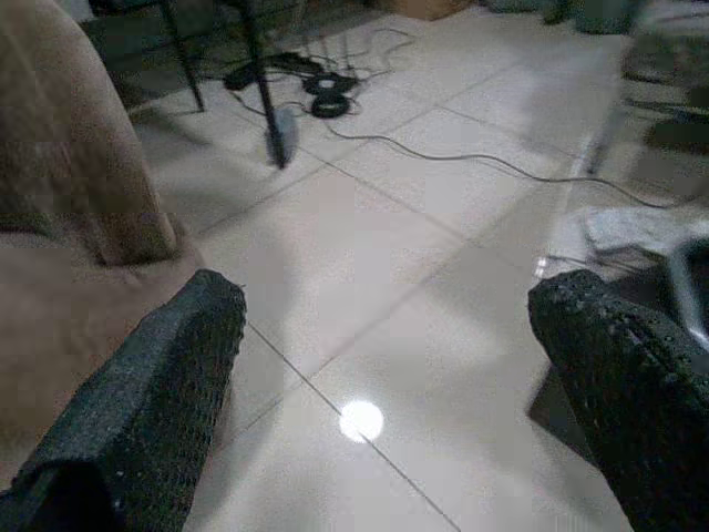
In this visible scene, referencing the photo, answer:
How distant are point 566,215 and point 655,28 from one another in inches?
17.12

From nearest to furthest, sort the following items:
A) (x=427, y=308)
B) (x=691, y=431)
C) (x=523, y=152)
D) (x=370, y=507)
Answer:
(x=691, y=431)
(x=370, y=507)
(x=427, y=308)
(x=523, y=152)

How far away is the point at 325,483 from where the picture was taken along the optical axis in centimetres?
71.8

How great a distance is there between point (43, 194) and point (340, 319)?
1.883 ft

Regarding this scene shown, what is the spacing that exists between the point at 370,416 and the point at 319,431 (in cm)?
9.2

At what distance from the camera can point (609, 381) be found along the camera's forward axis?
0.250 feet

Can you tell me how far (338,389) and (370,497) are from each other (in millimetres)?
195

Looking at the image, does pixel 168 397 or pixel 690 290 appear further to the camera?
pixel 690 290

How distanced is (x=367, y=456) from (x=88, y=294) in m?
0.48

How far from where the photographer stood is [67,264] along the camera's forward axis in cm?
59.3

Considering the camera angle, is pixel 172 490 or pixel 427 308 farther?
pixel 427 308

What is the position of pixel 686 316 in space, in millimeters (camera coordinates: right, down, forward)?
(369, 61, 504)

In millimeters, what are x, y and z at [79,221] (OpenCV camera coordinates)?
(-330, -48, 542)

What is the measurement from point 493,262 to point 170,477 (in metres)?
1.03

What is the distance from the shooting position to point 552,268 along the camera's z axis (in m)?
1.01

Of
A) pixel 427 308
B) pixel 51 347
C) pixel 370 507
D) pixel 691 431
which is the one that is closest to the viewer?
pixel 691 431

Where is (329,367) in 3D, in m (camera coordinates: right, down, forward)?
(-0.049, 0.204, 0.872)

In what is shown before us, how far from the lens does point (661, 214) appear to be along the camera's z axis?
3.236ft

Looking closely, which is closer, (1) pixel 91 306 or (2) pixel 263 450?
(1) pixel 91 306

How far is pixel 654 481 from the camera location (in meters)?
0.07

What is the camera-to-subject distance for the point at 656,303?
545mm

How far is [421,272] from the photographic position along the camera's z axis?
1.03 m

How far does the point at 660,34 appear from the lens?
3.209 ft
